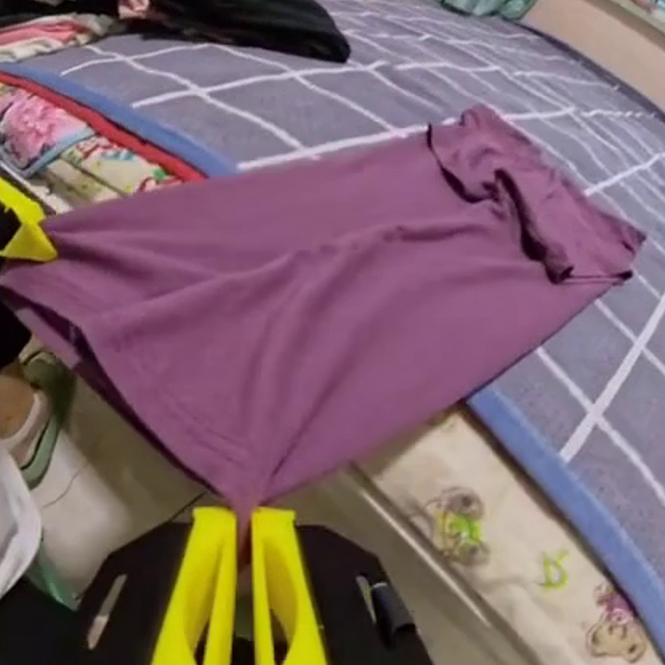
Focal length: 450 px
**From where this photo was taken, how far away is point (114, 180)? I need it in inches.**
16.0

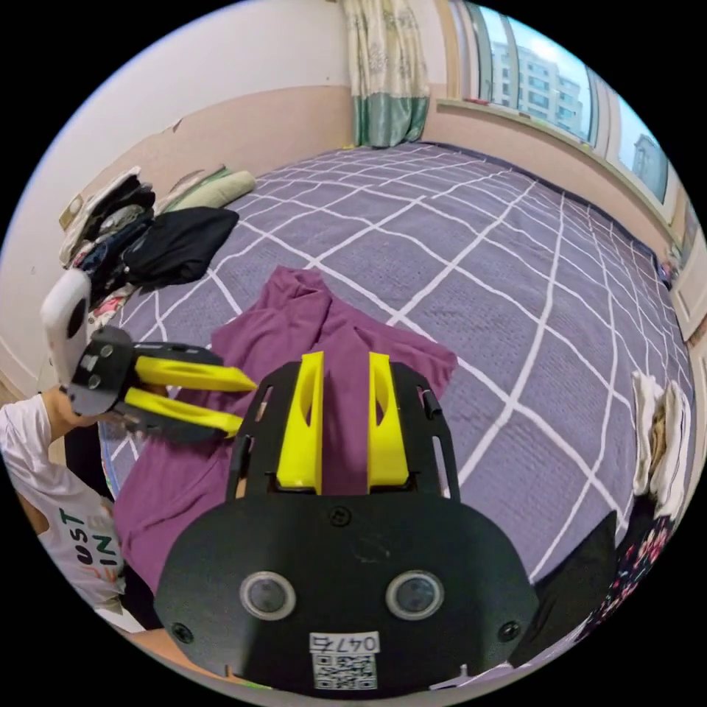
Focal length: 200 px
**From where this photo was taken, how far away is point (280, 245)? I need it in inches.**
14.8

